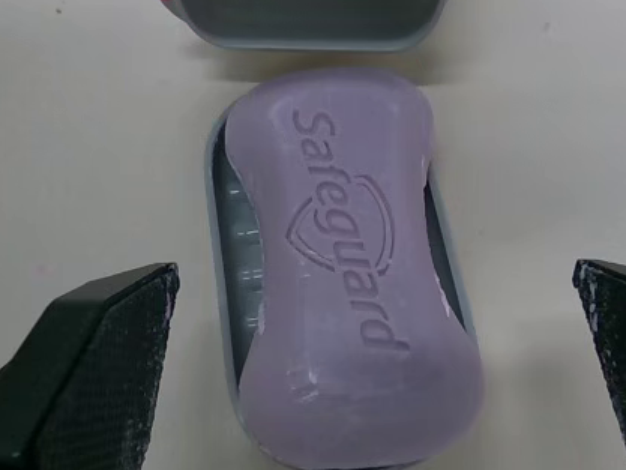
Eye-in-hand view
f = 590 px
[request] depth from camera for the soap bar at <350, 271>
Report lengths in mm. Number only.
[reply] 113
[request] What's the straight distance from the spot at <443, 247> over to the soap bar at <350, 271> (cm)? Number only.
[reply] 4.0
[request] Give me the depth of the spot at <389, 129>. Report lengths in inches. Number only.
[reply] 5.1
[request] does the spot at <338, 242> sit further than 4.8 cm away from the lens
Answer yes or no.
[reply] Yes
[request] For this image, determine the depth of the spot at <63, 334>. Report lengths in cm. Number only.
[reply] 6.8
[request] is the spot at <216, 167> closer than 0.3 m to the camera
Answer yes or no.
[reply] Yes
